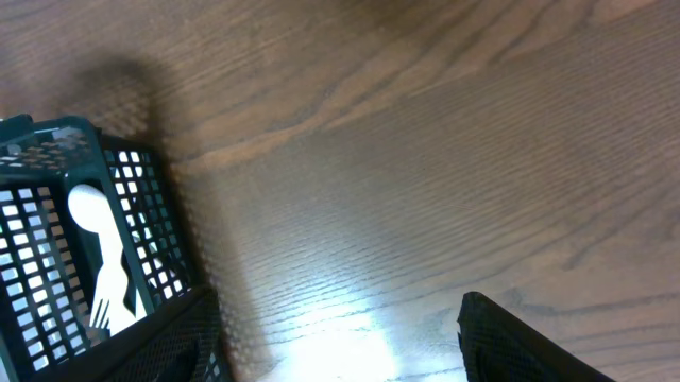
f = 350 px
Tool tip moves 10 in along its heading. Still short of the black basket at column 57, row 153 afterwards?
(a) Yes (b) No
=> b
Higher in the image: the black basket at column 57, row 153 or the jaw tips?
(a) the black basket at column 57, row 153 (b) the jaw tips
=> a
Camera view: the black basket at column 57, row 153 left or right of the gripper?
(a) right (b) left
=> b
